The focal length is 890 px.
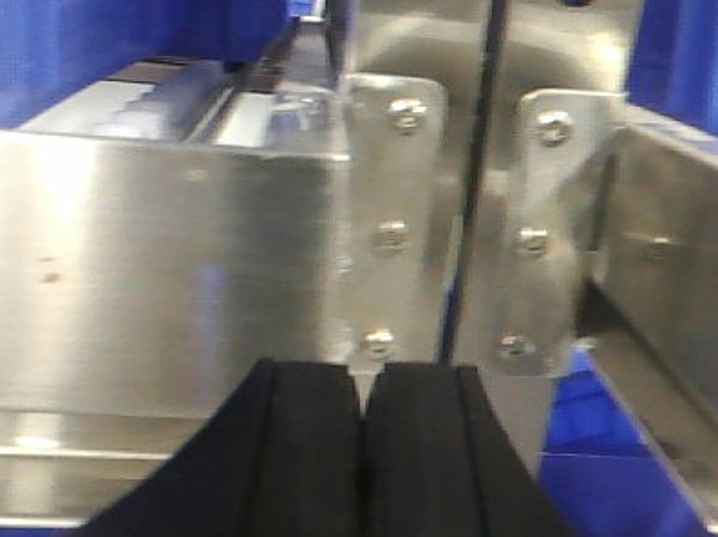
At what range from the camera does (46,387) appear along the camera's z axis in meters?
0.220

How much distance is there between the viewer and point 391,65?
0.333 m

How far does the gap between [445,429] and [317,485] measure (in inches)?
0.72

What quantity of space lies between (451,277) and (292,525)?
0.943 feet

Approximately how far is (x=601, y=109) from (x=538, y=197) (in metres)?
0.042

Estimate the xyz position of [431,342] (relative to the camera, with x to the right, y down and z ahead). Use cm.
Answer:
(3.0, 3.1, 37.9)

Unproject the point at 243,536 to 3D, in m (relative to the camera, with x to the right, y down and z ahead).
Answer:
(-0.010, 0.023, 0.077)

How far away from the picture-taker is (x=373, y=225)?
353 mm

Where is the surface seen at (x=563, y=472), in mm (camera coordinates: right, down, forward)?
(202, 202, 898)

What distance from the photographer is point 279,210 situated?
21.4 centimetres

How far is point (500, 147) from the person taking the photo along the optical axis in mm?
343

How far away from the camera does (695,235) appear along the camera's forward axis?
285mm

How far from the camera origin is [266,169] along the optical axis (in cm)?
21.2

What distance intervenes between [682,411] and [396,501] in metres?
0.234

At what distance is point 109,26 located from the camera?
1.413 ft

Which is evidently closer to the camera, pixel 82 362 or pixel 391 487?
pixel 391 487

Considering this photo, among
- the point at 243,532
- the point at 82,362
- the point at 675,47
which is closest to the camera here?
the point at 243,532

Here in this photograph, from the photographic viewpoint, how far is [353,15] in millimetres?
324

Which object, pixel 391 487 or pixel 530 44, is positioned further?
pixel 530 44

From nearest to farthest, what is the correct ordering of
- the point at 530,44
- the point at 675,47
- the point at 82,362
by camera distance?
1. the point at 82,362
2. the point at 530,44
3. the point at 675,47

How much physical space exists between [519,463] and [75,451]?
0.159m

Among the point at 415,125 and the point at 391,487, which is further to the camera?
the point at 415,125
